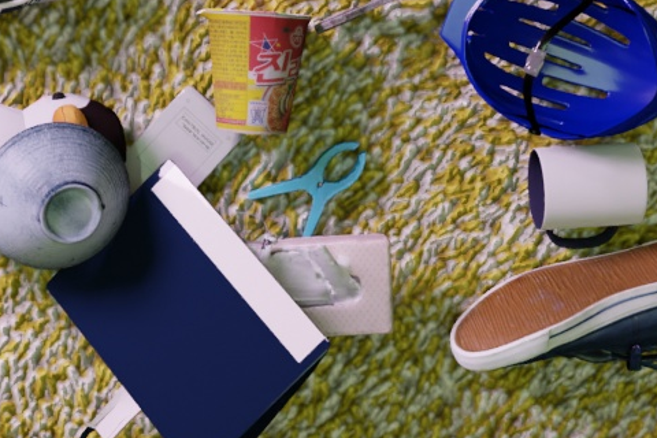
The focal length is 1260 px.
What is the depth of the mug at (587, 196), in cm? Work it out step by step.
Endpoints: (529, 196), (647, 196)
True size ≈ 11.5 cm
Apparent size = 647 − 529 = 118 px
Depth = focal length × true size ÷ apparent size = 1260 × 11.5 ÷ 118 = 122.8 cm
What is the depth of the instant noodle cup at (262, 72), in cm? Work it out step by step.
Endpoints: (253, 11), (253, 134)
True size ≈ 11.5 cm
Apparent size = 134 − 11 = 123 px
Depth = focal length × true size ÷ apparent size = 1260 × 11.5 ÷ 123 = 117.8 cm
